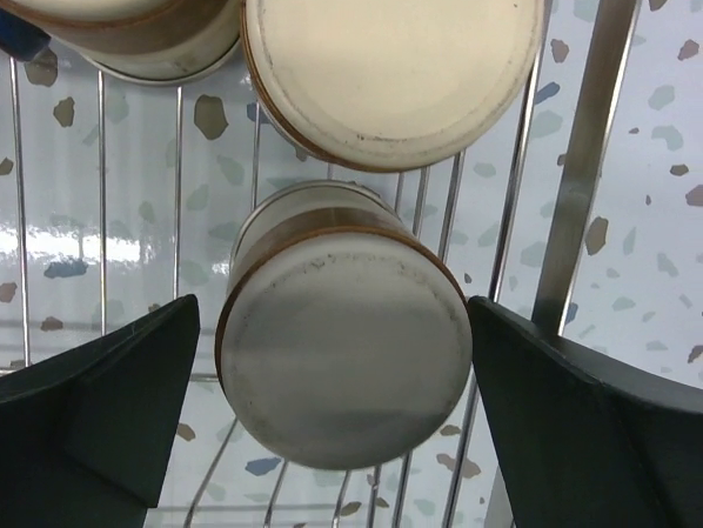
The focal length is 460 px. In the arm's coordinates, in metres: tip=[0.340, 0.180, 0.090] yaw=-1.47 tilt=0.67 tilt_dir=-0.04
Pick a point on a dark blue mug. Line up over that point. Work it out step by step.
Dark blue mug: pixel (22, 40)
Where the gripper would land: (331, 308)
Error right in the image ≈ -0.094 m
Error up in the image ≈ 0.084 m
Image right, in the arm's axes = (cos(yaw), sin(yaw)) = (cos(-1.47), sin(-1.47)) = (0.101, -0.995)
Image up, in the arm's axes = (-sin(yaw), cos(yaw)) = (0.995, 0.101)
Move = error right · image right + error up · image up = -0.094 · (0.101, -0.995) + 0.084 · (0.995, 0.101) = (0.074, 0.102) m
New position = tip + move = (0.340, 0.180) + (0.074, 0.102) = (0.414, 0.282) m
Length of the move = √(0.074² + 0.102²) = 0.126 m
Lined up before the move (within 0.02 m)? 0.126 ≥ 0.02, so no
